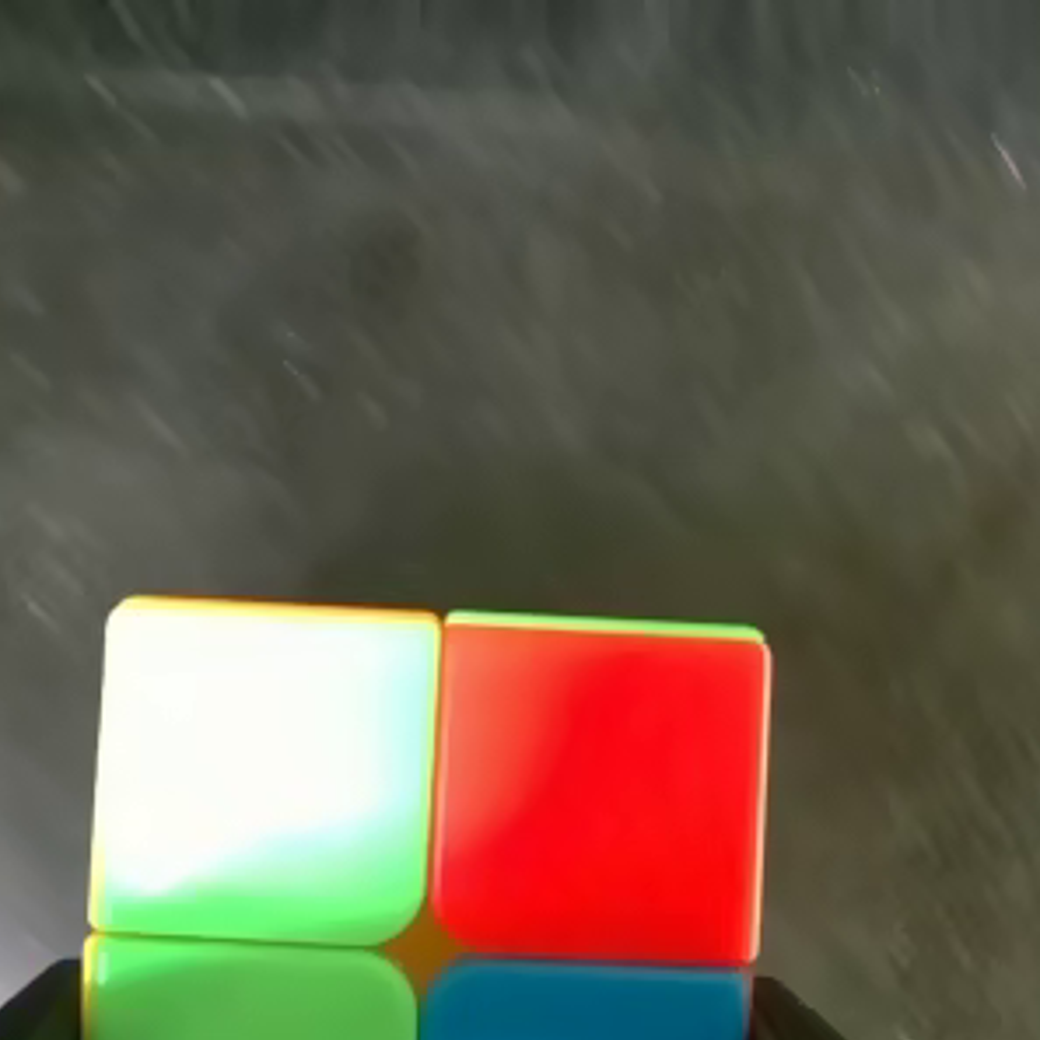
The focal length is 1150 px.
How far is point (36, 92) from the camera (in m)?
0.168
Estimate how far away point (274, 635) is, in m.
0.086
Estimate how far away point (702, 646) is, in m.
0.085
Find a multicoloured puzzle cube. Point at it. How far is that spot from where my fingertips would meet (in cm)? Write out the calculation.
Where the fingertips would meet: at (417, 994), depth ≈ 9.9 cm
Multicoloured puzzle cube: at (432, 803), depth ≈ 8.5 cm
Forward = object depth − fingertip depth = 8.5 − 9.9 = -1.4 cm
Right of the fingertips ≈ 0.1 cm
Down from the fingertips ≈ -1.9 cm
Straight-line distance = √(forward² + right² + down²) = √((-1.4)² + 0.1² + (-1.9)²) = 2.4 cm
